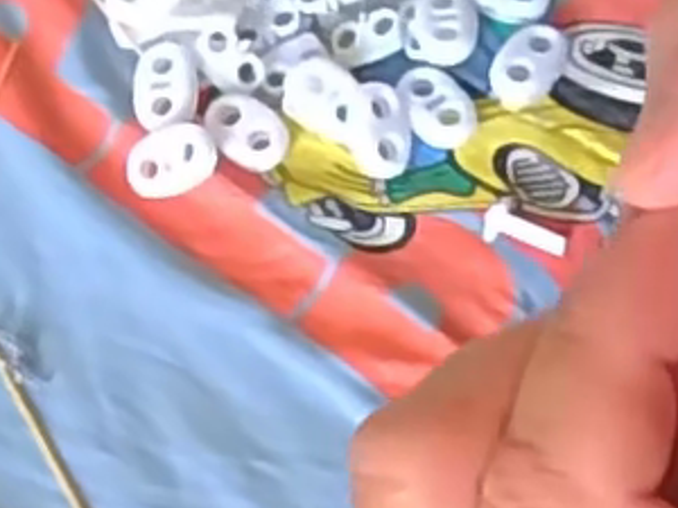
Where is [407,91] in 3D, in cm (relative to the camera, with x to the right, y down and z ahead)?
(1.6, -3.8, 32.3)

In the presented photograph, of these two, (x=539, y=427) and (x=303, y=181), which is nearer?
(x=539, y=427)

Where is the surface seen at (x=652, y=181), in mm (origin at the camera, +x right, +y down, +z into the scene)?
(35, -8, 151)

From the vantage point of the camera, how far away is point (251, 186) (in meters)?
0.319

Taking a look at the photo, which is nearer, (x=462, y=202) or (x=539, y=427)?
(x=539, y=427)

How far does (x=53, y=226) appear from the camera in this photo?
1.061ft

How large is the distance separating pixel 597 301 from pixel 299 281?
0.164 m

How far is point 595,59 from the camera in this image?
0.327m

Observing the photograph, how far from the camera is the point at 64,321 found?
0.315 meters

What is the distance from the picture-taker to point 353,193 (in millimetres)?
318

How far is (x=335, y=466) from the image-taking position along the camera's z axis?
294 millimetres

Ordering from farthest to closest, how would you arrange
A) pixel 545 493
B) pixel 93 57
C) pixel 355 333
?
pixel 93 57, pixel 355 333, pixel 545 493

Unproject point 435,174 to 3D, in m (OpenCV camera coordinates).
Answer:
(0.022, -0.018, 0.318)

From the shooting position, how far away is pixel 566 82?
323 mm

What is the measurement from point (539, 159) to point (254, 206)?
6.7 cm

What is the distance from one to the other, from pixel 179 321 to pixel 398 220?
0.055m

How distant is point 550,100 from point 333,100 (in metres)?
0.051

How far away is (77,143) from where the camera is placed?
33.1 cm

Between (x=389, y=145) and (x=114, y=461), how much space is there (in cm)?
9.4

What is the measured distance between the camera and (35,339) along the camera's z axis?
1.031ft

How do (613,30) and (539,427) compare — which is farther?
(613,30)

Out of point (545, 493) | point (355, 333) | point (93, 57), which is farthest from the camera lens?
point (93, 57)

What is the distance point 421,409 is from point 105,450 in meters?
0.159
